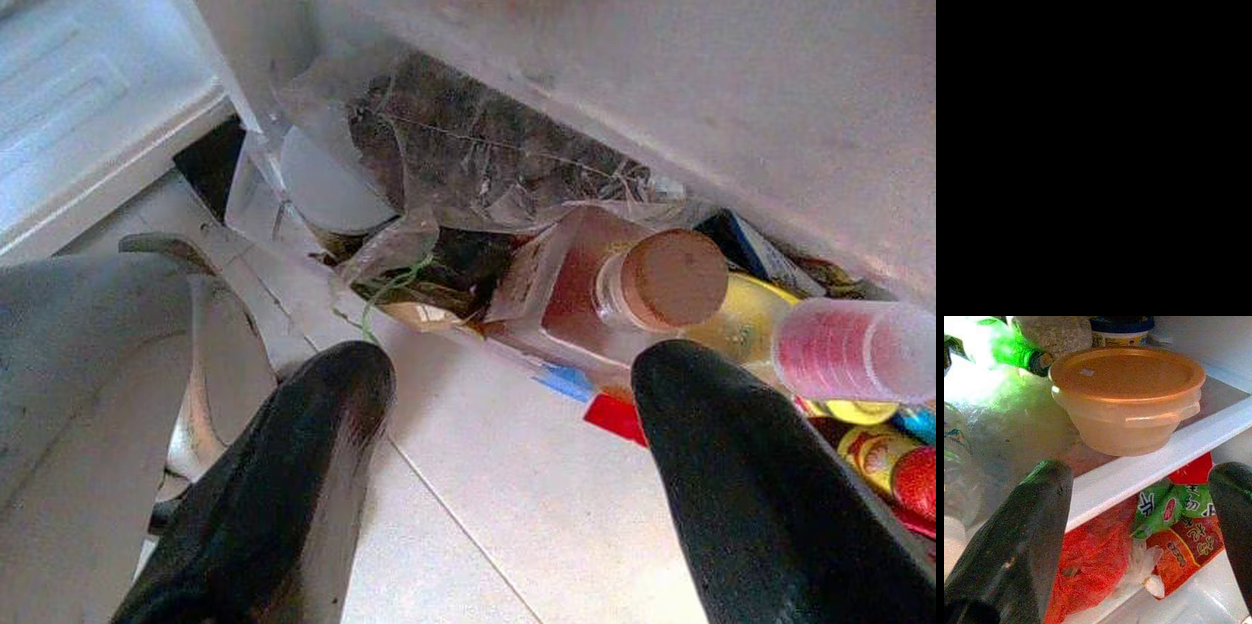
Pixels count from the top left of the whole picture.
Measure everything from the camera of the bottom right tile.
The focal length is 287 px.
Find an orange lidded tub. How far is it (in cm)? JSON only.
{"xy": [1128, 394], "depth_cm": 20.7}
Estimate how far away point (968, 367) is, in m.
0.379
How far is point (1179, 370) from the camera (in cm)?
25.2
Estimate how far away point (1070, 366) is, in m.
0.255
